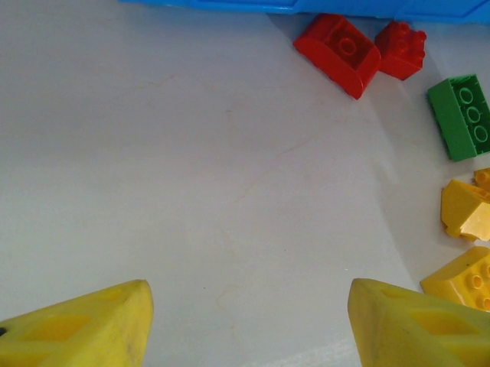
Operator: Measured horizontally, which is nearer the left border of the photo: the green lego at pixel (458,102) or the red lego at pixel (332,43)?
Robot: the red lego
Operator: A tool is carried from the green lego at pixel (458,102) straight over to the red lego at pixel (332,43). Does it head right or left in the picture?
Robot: left
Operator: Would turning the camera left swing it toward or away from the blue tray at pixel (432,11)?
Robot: away from
